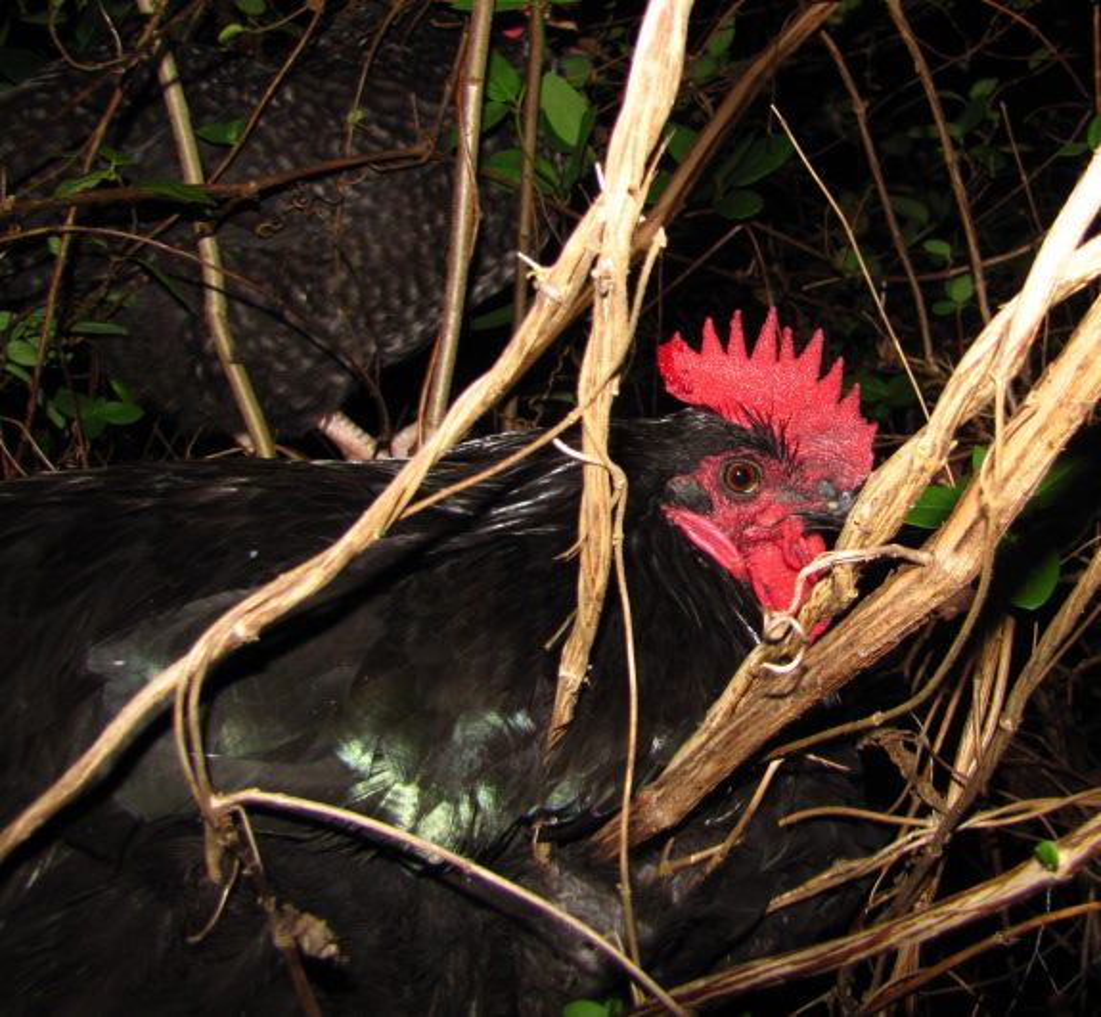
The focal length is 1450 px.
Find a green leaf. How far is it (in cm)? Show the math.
Position in the image: (177, 190)
Edge pixels: (134, 180), (217, 203)
Size in pixels = √((217 - 134)² + (203 - 180)²) = 86 px
Physical size ≈ 3.8 cm
Distance from the camera = focal length × physical size / size in pixels = 1450 × 3.8 / 86 = 64.1 cm
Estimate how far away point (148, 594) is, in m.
0.557
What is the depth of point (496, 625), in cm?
55.5
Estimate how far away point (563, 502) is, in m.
0.586
